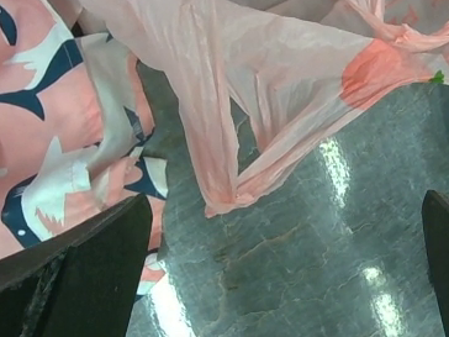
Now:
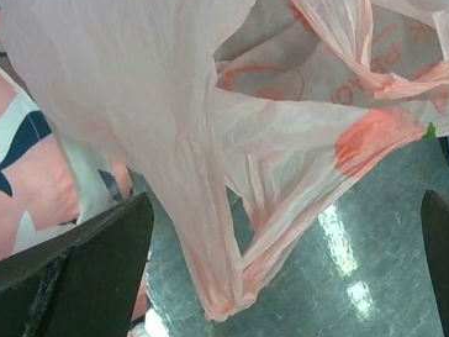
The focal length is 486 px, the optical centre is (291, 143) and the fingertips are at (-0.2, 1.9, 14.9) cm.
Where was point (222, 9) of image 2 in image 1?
out of view
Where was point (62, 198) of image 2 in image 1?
[88, 124]
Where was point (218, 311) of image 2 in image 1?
[216, 200]
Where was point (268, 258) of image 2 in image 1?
[271, 174]
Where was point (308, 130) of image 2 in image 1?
[312, 48]
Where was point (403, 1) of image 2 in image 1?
out of view
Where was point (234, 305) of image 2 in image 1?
[232, 199]
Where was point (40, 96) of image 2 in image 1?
out of view
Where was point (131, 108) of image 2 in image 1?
out of view
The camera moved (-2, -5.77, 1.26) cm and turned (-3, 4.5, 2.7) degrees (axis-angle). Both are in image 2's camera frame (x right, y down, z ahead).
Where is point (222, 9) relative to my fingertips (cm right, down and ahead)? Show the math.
In image 1: out of view, so can't triangulate
Depth by eye ≈ 18.8 cm
Right of the camera = (x − centre x) × depth / focal length = (222 − 291) × 18.8 / 486 = -2.7 cm
Down from the camera = (y − centre y) × depth / focal length = (9 − 143) × 18.8 / 486 = -5.2 cm
Offset = (right, down, depth) − fingertips = (-2.7, -5.2, 18.8) − (-0.2, 1.9, 14.9) = (-2.5, -7.1, 3.9) cm
Between the fingers? no
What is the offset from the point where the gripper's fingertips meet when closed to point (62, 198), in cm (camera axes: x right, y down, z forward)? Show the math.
In image 1: (88, 124)
Lens distortion: small
Corrected for the turn = (88, 124) rotated by (3, -4.5, -2.7) degrees = (40, 108)
Parallax in y = 108 − 198 = -90 px
Pixels from centre = 108 − 143 = -35 px
Depth = (focal length × move down − pixels from centre × move ahead) / parallax = (486 × (-5.77) − (-35) × 1.26) / (-90) = (-2804.22 − (-44.1)) / (-90) = -2760.12 / (-90) = 30.7 cm
Right of the camera = (x − centre x) × depth / focal length = (62 − 291) × 30.7 / 486 = -14.5 cm
Down from the camera = (y − centre y) × depth / focal length = (198 − 143) × 30.7 / 486 = 3.5 cm
Offset = (right, down, depth) − fingertips = (-14.5, 3.5, 30.7) − (-0.2, 1.9, 14.9) = (-14.3, 1.6, 15.8) cm
Between the fingers? no
